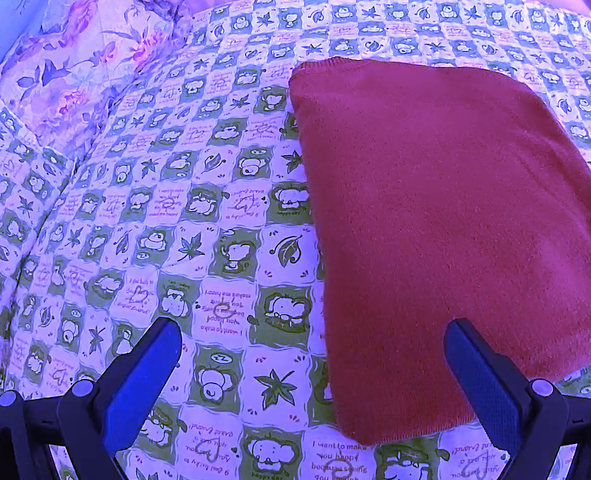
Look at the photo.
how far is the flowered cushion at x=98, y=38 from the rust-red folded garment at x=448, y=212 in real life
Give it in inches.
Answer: Close to 21.2 inches.
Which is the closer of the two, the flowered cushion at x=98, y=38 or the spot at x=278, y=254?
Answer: The spot at x=278, y=254.
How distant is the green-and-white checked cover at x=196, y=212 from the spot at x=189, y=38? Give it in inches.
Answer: I'd say 15.0 inches.
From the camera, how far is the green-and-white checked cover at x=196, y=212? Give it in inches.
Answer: That's 10.5 inches.
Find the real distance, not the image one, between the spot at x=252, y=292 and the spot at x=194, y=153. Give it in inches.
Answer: I'd say 6.7 inches.
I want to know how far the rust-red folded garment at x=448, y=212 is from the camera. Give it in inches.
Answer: 6.8 inches, roughly.
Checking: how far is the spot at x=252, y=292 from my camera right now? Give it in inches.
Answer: Roughly 8.5 inches.
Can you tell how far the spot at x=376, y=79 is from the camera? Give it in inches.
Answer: The depth is 10.2 inches.
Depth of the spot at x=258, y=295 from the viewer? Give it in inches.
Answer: The camera is 8.4 inches from the spot at x=258, y=295.
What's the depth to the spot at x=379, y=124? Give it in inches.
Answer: I'd estimate 8.8 inches.
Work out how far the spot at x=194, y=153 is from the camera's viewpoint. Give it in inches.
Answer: 12.1 inches.
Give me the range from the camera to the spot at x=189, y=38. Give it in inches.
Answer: Looks like 17.5 inches.
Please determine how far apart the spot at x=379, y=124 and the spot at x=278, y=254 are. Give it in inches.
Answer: 4.8 inches
